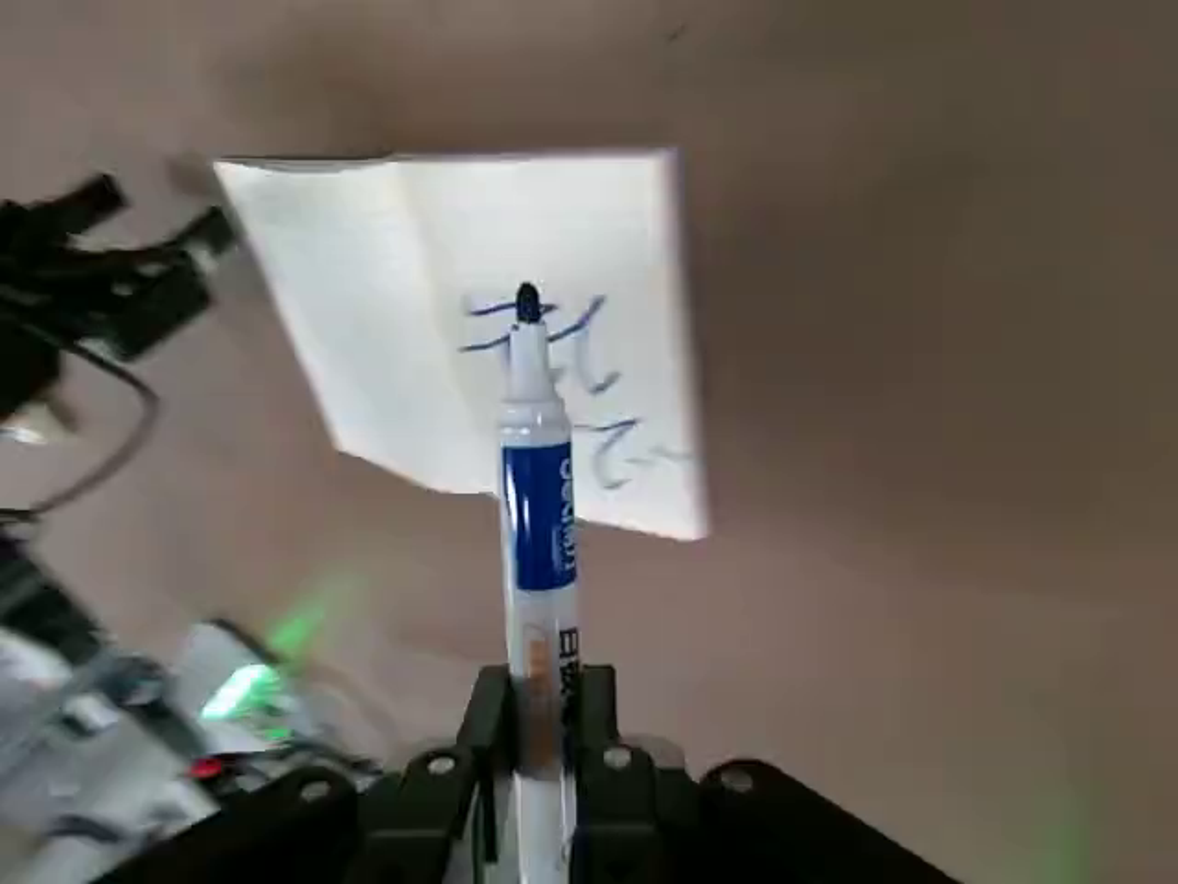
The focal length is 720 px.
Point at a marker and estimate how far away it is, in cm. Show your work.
Pixel: (534, 422)
Endpoints: (505, 585), (575, 582)
Size in pixels = √((575 − 505)² + (585 − 582)²) = 70 px
Real size ≈ 1.3 cm
Depth = focal length × real size / size in pixels = 720 × 1.3 / 70 = 13.4 cm
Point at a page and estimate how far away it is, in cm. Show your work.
Pixel: (334, 238)
Endpoints: (303, 163), (445, 491)
Size in pixels = √((445 − 303)² + (491 − 163)²) = 357 px
Real size ≈ 21.6 cm
Depth = focal length × real size / size in pixels = 720 × 21.6 / 357 = 43.6 cm
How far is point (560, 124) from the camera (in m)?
0.299
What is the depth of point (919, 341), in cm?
27.8
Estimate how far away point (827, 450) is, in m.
0.328
